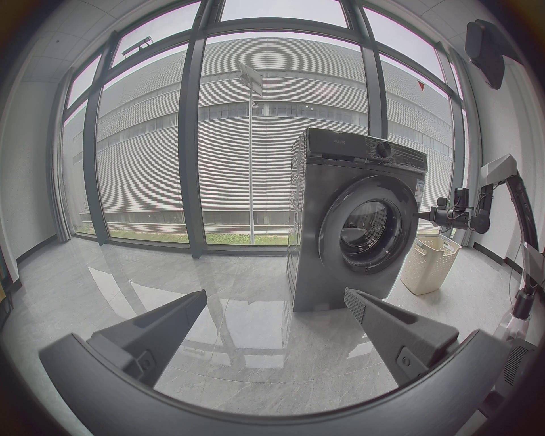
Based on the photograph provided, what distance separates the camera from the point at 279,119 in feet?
3.155

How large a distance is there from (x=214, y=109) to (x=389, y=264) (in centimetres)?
151.3

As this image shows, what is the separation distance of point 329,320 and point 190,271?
0.959m

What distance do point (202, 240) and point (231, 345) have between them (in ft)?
2.944

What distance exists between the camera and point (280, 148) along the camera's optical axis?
1030 millimetres

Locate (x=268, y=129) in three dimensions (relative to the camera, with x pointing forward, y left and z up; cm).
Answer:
(98.5, 2.5, 65.0)

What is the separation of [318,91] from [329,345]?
1.579 m

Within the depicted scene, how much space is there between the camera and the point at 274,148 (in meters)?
1.029

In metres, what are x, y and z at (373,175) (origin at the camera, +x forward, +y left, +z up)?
(0.456, -0.365, 0.153)

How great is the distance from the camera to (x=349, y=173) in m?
0.458

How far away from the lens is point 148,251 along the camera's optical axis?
3.872 ft

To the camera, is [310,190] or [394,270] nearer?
[310,190]

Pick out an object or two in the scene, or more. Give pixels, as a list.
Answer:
- basket [429, 264]

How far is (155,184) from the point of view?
3.570 feet

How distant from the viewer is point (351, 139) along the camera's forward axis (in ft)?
1.388

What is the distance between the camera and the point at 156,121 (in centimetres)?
90.8

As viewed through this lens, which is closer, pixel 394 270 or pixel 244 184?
pixel 394 270
